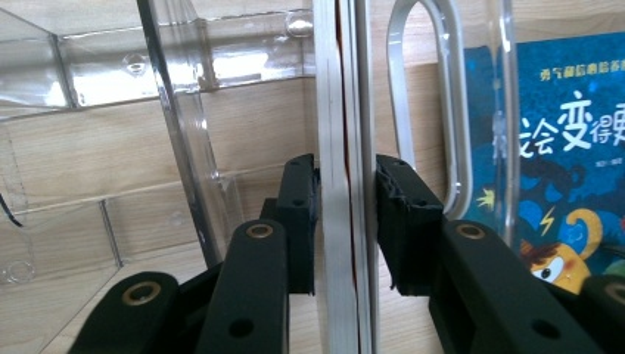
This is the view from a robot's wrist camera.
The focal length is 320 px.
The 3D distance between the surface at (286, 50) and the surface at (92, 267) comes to 19 cm.
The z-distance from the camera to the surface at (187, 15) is 19 cm.
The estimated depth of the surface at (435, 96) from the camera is 23 cm.
